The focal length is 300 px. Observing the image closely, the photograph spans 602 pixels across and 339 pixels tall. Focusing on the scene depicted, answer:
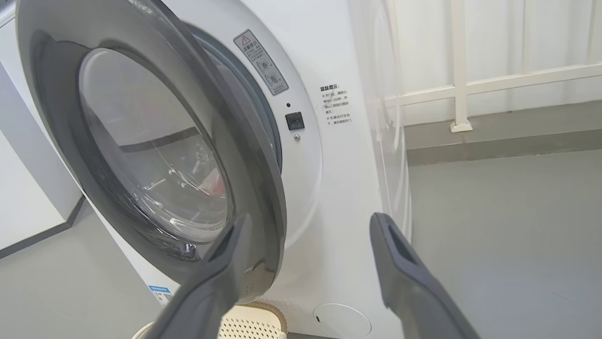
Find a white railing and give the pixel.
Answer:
[459,74]

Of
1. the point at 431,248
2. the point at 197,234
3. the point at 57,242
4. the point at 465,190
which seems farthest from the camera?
the point at 57,242

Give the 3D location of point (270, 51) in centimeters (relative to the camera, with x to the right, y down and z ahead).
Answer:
(-3.5, -13.6, 34.0)

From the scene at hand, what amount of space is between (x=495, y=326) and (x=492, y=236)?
0.243 meters

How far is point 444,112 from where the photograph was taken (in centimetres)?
101.7

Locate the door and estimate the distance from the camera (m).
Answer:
(63,74), 0.404 m

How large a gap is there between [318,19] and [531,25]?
0.890 m

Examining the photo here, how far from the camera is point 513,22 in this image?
2.783 ft

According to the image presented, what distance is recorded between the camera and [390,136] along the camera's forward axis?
0.471 m

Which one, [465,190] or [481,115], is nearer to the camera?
[465,190]

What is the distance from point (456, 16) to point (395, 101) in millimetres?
476

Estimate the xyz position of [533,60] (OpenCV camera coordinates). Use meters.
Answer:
(0.706, -0.331, 0.879)

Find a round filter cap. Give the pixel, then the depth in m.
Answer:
[341, 320], 0.512 m

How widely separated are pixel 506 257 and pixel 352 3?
0.624 m

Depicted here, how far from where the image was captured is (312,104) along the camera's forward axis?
339 millimetres

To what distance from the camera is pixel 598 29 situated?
786mm

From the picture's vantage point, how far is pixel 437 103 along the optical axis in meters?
1.007

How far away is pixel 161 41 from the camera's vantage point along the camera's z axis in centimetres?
23.2

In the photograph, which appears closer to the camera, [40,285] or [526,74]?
[526,74]

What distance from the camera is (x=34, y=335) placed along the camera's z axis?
804mm
